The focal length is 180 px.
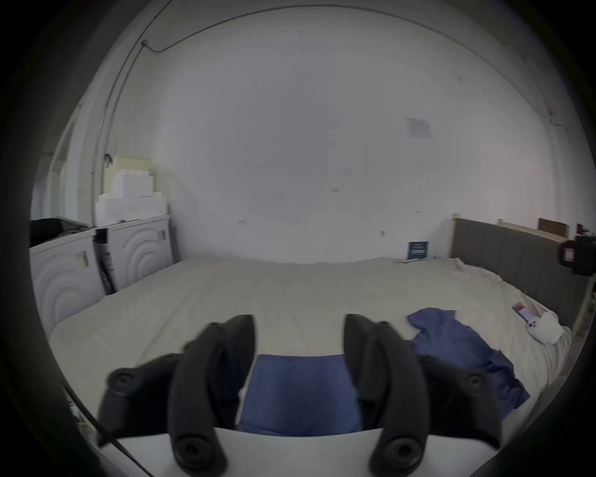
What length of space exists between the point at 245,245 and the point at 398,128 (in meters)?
1.386

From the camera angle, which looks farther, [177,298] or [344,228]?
[344,228]

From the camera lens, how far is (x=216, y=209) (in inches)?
46.62

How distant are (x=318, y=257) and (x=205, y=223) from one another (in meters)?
0.870

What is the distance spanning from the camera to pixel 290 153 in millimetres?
1066

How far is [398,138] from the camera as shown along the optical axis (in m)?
0.968

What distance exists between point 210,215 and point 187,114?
3.117 feet

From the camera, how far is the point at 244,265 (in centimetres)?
103.6

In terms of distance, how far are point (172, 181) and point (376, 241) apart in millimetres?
1664

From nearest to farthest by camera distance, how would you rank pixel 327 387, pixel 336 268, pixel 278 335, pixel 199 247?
pixel 327 387 < pixel 278 335 < pixel 336 268 < pixel 199 247

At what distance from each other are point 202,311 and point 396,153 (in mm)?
1397

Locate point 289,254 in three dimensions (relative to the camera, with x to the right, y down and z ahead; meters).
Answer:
(-0.059, 0.103, 1.190)

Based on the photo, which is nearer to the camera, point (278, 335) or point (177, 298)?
point (278, 335)

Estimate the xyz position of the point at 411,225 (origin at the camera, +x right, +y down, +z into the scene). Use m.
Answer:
(0.794, -0.093, 1.079)

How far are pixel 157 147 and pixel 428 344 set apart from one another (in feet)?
7.132

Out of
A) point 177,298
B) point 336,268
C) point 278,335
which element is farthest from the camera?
point 336,268

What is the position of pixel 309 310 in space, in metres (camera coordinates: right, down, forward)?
(0.037, 0.249, 0.579)

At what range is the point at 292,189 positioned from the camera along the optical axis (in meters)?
1.111

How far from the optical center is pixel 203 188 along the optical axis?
3.820 feet

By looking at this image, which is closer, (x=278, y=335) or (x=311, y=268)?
(x=278, y=335)

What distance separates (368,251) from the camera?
3.733 feet

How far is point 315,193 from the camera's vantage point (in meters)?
1.102

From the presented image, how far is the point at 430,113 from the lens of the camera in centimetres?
87.8
